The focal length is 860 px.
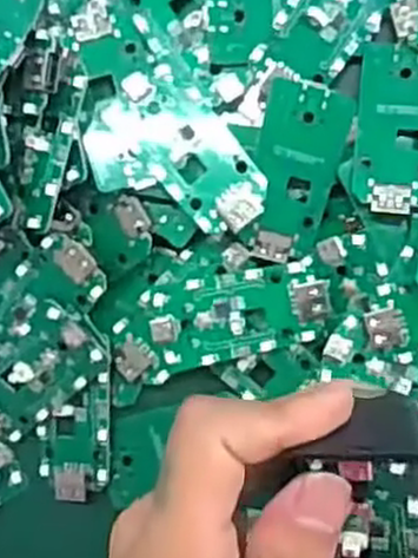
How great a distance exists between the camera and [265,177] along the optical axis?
303 mm

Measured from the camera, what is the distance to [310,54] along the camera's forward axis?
30.9cm

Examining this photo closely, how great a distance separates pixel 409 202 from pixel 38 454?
0.170 m

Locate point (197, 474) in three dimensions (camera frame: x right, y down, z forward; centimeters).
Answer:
(-0.3, 4.8, 21.1)

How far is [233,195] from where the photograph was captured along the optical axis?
0.300 metres

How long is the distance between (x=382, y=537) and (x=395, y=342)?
8.7 centimetres

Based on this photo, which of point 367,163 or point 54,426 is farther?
point 54,426

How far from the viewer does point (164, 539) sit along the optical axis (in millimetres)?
212

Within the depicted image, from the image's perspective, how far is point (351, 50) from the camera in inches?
12.21

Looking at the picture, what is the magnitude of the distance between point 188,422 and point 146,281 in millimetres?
117

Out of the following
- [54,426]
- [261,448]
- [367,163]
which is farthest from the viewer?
[54,426]

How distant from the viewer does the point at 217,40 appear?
0.996 ft

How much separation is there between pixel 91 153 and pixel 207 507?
0.462 ft

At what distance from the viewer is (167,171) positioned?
0.302 metres

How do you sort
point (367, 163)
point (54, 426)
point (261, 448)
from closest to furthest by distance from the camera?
point (261, 448), point (367, 163), point (54, 426)

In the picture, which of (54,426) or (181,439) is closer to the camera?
(181,439)

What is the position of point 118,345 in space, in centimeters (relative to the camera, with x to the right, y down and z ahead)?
(-3.4, 2.5, 32.5)

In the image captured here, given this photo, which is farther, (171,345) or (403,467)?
(171,345)

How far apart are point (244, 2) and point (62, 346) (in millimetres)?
139

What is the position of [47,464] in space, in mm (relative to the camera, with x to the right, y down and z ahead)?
(-62, 72, 337)

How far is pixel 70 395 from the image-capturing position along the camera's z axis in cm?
32.5

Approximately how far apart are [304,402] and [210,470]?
0.030 metres

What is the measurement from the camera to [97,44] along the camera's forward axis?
1.009 feet
